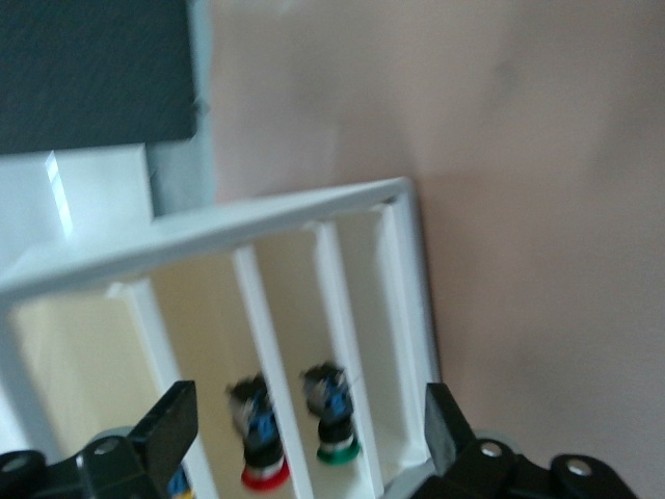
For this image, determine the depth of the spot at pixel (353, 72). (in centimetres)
That's 36.7 cm.
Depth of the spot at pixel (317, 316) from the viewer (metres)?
About 0.332 m.
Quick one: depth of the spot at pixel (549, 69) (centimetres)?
That's 23.4 cm.
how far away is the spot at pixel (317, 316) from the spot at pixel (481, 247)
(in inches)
I'd say 5.5 in.
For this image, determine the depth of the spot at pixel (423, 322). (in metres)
Somewhere near 0.350 m.
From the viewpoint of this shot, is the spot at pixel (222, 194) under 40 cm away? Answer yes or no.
no
